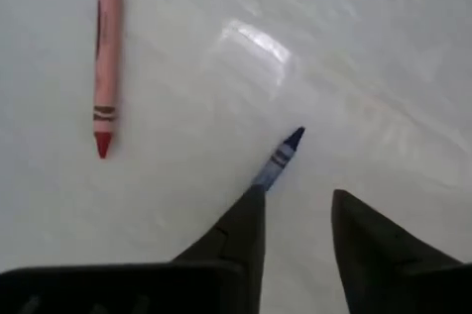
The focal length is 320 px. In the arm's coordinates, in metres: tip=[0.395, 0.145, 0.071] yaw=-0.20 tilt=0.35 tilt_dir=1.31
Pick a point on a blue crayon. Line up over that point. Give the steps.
Blue crayon: pixel (279, 159)
Going straight down, the gripper lands at: (288, 185)
Gap right in the picture ≈ -0.005 m
Gap up in the picture ≈ 0.012 m
Picture right, in the arm's axes = (cos(yaw), sin(yaw)) = (cos(-0.20), sin(-0.20)) = (0.980, -0.199)
Picture up, in the arm's axes = (-sin(yaw), cos(yaw)) = (0.199, 0.980)
Move = gap right × picture right + gap up × picture up = -0.005 × (0.980, -0.199) + 0.012 × (0.199, 0.980) = (-0.003, 0.013) m
Goal = tip + move = (0.395, 0.145) + (-0.003, 0.013) = (0.392, 0.158) m
Length of the move = √((-0.003)² + 0.013²) = 0.013 m
Lined up before moving (within 0.02 m)? 0.013 < 0.02, so yes
